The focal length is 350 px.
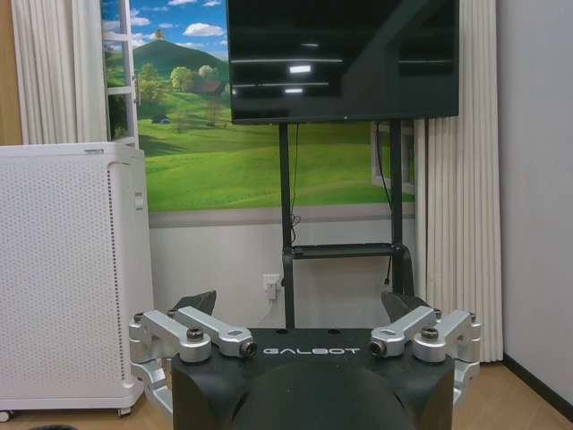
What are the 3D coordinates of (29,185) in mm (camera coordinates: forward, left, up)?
(1279, 925, 118)

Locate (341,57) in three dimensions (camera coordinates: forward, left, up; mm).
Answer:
(1463, -249, 671)

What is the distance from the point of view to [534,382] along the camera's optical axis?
1451 mm

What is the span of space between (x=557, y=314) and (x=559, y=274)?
0.158m

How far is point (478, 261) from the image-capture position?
1609 millimetres

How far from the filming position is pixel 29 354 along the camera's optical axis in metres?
1.337

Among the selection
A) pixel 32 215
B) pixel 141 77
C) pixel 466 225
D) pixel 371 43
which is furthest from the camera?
pixel 141 77

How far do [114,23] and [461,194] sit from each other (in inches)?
73.77

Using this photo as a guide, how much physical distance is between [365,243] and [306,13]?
1.063 m

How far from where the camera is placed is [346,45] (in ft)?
4.785

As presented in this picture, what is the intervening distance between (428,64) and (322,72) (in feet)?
1.457

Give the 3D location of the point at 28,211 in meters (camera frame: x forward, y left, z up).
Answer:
(1.288, 0.939, 0.022)

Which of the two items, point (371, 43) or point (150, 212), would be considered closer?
point (371, 43)

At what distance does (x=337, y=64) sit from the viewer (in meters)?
1.466

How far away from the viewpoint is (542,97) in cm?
134.2

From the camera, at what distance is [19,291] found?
1317mm

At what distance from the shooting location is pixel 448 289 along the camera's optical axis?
1631 millimetres

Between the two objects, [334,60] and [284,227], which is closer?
[334,60]

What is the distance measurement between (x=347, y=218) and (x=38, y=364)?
1.453 m

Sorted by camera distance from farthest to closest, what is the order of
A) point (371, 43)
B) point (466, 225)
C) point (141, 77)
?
point (141, 77)
point (466, 225)
point (371, 43)

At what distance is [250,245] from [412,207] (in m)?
0.837

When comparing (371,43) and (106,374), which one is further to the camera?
(371,43)

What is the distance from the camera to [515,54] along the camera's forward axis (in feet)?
4.834
